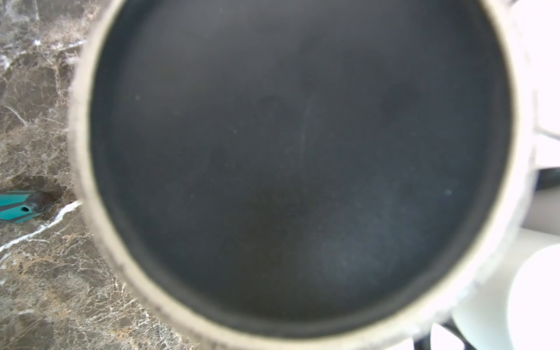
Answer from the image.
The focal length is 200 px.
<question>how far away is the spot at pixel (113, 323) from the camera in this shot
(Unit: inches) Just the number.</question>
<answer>7.7</answer>
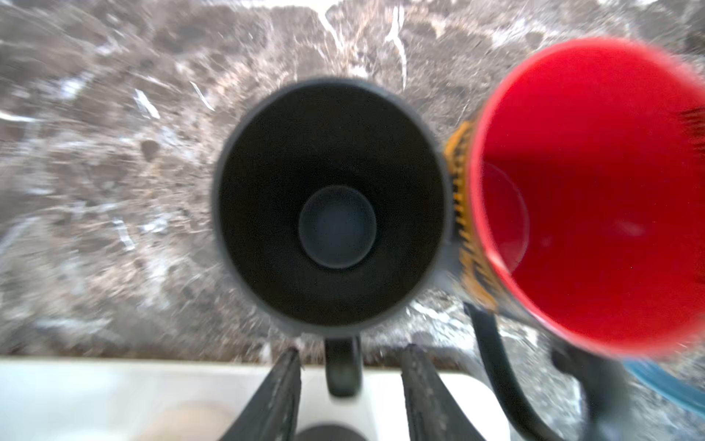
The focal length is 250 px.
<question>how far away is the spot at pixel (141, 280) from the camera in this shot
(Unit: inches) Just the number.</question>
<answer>7.0</answer>
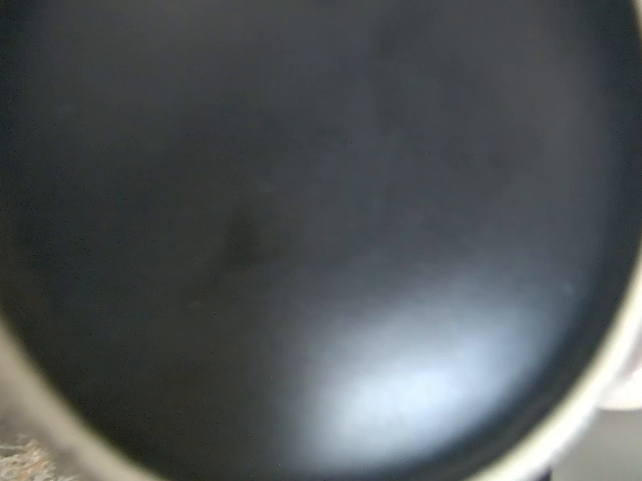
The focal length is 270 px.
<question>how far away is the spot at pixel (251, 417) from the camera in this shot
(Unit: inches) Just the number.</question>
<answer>1.4</answer>
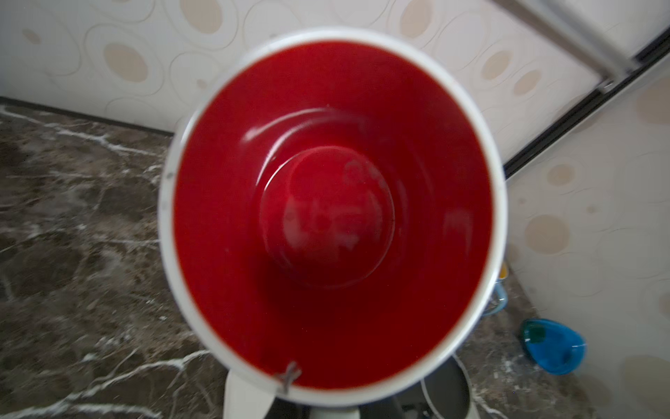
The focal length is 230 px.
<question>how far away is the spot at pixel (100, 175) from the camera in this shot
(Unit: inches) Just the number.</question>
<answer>14.5</answer>
